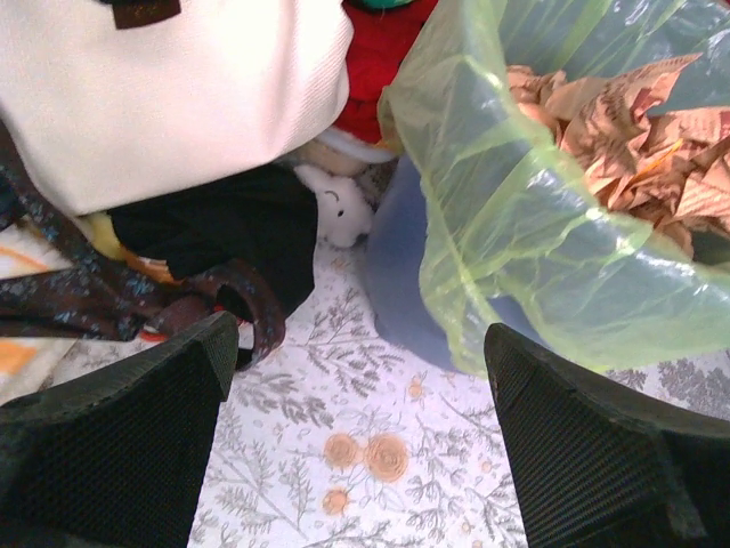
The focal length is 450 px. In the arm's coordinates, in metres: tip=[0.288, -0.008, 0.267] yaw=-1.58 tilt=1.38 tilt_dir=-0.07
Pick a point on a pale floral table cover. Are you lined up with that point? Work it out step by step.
Pale floral table cover: pixel (350, 444)
Spot straight below the gripper: (268, 431)
Offset right in the image ≈ 0.070 m
Offset up in the image ≈ -0.005 m
Image right, in the arm's axes = (cos(yaw), sin(yaw)) = (cos(-1.58), sin(-1.58)) = (-0.009, -1.000)
Image up, in the arm's axes = (-sin(yaw), cos(yaw)) = (1.000, -0.009)
Move = offset right × image right + offset up × image up = 0.070 × (-0.009, -1.000) + (-0.005) × (1.000, -0.009) = (-0.006, -0.070) m
Goal = tip + move = (0.288, -0.008) + (-0.006, -0.070) = (0.282, -0.078) m
Distance to move = √((-0.006)² + (-0.070)²) = 0.070 m
Lined up (within 0.02 m)? 0.070 ≥ 0.02, so no
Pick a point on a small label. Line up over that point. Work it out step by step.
Small label: pixel (130, 16)
Spot straight below the gripper: (268, 431)
Offset right in the image ≈ -0.147 m
Offset up in the image ≈ 0.253 m
Image right, in the arm's axes = (cos(yaw), sin(yaw)) = (cos(-1.58), sin(-1.58)) = (-0.009, -1.000)
Image up, in the arm's axes = (-sin(yaw), cos(yaw)) = (1.000, -0.009)
Move = offset right × image right + offset up × image up = -0.147 × (-0.009, -1.000) + 0.253 × (1.000, -0.009) = (0.254, 0.145) m
Goal = tip + move = (0.288, -0.008) + (0.254, 0.145) = (0.542, 0.137) m
Distance to move = √(0.254² + 0.145²) = 0.292 m
Lined up to begin with (within 0.02 m)? 0.292 ≥ 0.02, so no
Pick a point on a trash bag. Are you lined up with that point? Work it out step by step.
Trash bag: pixel (609, 293)
Spot straight below the gripper: (268, 431)
Offset right in the image ≈ 0.110 m
Offset up in the image ≈ 0.029 m
Image right, in the arm's axes = (cos(yaw), sin(yaw)) = (cos(-1.58), sin(-1.58)) = (-0.009, -1.000)
Image up, in the arm's axes = (-sin(yaw), cos(yaw)) = (1.000, -0.009)
Move = offset right × image right + offset up × image up = 0.110 × (-0.009, -1.000) + 0.029 × (1.000, -0.009) = (0.028, -0.110) m
Goal = tip + move = (0.288, -0.008) + (0.028, -0.110) = (0.316, -0.118) m
Distance to move = √(0.028² + (-0.110)²) = 0.114 m
Lined up (within 0.02 m)? 0.114 ≥ 0.02, so no
